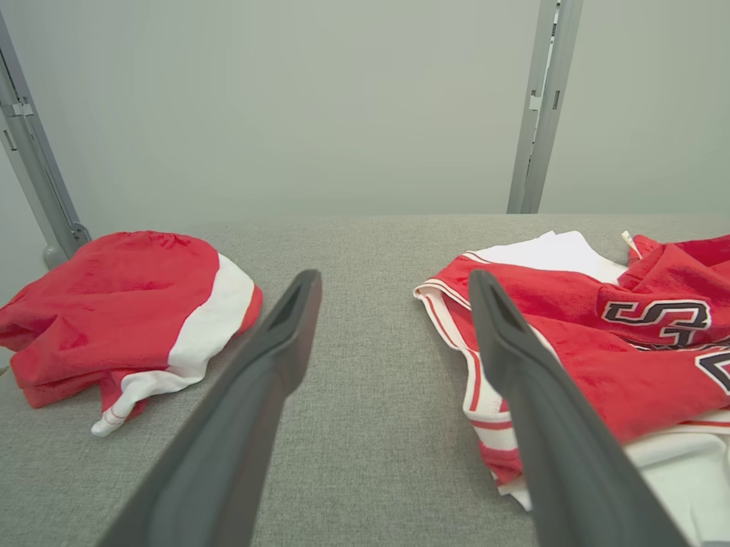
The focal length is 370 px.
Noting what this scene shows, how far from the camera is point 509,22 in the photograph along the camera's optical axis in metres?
0.637

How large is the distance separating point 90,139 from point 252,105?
0.344m

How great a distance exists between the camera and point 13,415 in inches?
10.03

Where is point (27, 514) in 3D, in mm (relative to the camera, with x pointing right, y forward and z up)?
(-182, 197, -131)

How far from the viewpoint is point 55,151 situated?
75.5 centimetres

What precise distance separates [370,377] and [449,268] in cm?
13.9

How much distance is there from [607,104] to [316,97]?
1.895ft

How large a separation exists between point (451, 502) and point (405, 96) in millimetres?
688

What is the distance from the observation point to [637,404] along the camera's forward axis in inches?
7.69

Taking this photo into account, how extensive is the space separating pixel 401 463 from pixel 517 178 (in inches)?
28.28

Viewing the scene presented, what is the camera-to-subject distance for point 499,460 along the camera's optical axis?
182mm

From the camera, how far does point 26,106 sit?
692mm

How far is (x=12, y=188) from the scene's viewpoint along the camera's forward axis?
0.632 meters

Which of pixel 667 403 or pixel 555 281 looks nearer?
pixel 667 403

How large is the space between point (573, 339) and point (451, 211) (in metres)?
0.605

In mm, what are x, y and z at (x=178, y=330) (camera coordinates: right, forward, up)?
(-130, 263, -40)

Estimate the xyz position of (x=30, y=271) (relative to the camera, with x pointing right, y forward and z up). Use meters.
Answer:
(-0.611, 0.675, 0.003)

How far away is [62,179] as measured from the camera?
2.574 feet

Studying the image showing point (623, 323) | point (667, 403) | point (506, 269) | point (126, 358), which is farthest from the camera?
point (506, 269)

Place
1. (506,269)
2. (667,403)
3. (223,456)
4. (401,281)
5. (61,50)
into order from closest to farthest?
(223,456), (667,403), (506,269), (401,281), (61,50)

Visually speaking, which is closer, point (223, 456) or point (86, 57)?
point (223, 456)

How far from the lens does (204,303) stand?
0.303 metres
